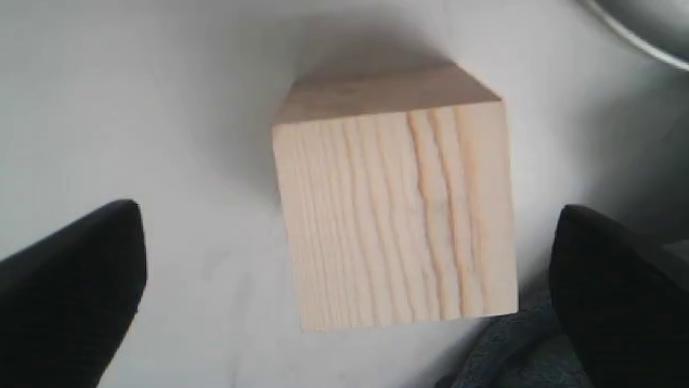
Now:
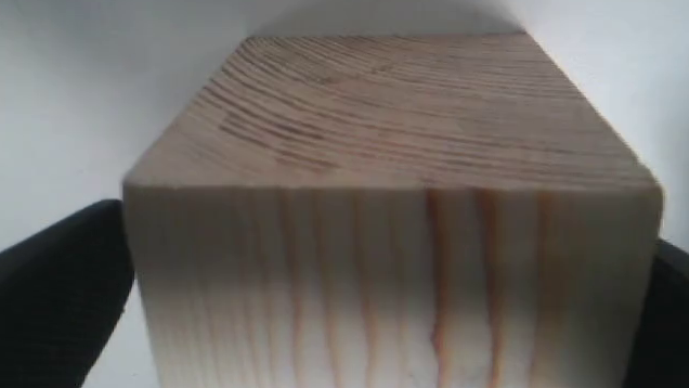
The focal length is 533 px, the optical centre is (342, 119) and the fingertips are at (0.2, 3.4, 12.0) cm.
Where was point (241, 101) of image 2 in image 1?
[309, 101]
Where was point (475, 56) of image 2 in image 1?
[427, 73]
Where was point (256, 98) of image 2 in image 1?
[316, 100]
